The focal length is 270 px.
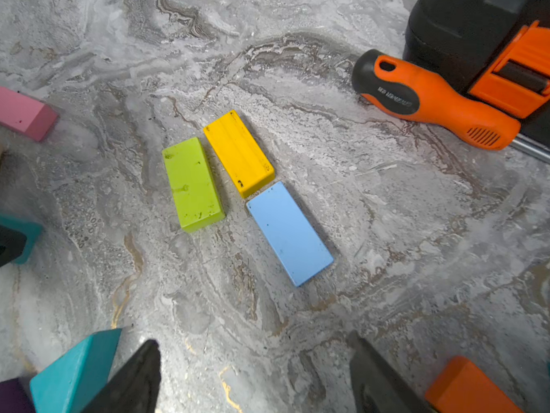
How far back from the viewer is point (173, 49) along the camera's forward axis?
24.4cm

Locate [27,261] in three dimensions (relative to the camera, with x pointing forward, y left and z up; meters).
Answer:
(0.189, 0.183, -0.038)

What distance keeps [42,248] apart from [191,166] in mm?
126

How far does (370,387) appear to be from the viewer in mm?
90

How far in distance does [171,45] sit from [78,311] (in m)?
0.222

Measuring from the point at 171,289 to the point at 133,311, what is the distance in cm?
2.8

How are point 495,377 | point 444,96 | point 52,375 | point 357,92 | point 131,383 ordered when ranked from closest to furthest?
point 131,383 → point 52,375 → point 495,377 → point 444,96 → point 357,92

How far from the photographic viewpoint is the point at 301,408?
16.0 cm

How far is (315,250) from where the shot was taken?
0.172 metres

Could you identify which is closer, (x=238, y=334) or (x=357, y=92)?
(x=238, y=334)

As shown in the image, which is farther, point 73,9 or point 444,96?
point 73,9

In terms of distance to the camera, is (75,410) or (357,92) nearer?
(75,410)

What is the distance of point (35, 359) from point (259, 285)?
15.4 cm

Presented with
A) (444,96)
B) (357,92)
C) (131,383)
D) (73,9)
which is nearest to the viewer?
(131,383)

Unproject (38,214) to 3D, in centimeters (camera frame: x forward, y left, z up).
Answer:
(20.0, 18.5, -0.6)

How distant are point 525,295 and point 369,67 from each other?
165mm

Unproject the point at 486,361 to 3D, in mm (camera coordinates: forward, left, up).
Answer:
(165, -119, -82)

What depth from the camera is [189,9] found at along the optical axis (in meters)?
0.259

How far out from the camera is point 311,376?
0.165 m

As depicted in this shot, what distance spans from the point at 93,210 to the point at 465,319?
0.260 m

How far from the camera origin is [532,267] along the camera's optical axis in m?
0.180

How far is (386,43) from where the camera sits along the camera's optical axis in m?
0.237

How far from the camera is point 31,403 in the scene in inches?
6.37
